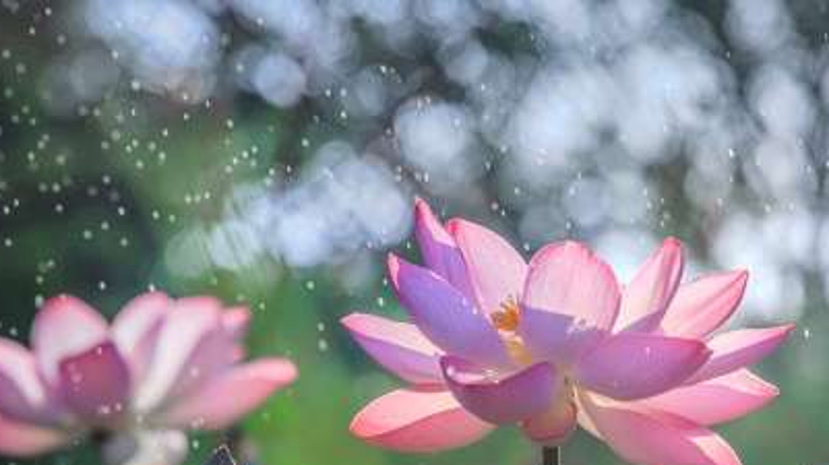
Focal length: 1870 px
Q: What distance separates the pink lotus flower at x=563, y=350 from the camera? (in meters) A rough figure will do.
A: 0.83 meters.
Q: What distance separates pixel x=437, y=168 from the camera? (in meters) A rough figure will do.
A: 1.11 meters.
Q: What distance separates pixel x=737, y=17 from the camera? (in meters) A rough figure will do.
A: 1.35 meters.
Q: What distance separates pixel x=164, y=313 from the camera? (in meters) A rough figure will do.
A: 1.02 meters.
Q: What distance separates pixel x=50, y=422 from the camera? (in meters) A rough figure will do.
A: 1.04 meters.
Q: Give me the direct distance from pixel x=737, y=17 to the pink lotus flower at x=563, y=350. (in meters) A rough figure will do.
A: 0.60 meters.
